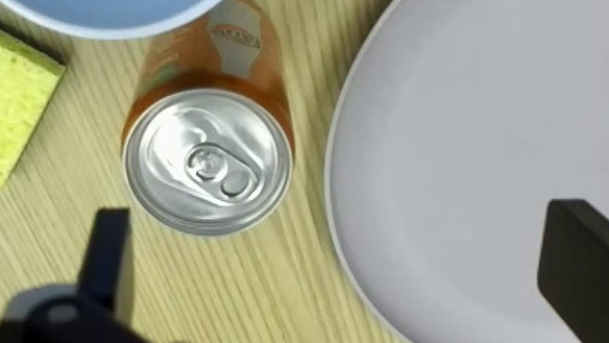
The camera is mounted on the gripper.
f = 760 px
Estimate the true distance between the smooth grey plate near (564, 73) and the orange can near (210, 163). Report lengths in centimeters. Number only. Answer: 18.2
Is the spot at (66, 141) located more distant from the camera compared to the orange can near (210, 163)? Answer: Yes
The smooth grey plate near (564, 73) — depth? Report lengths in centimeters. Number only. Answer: 34.5
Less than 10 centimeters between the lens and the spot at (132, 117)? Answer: No
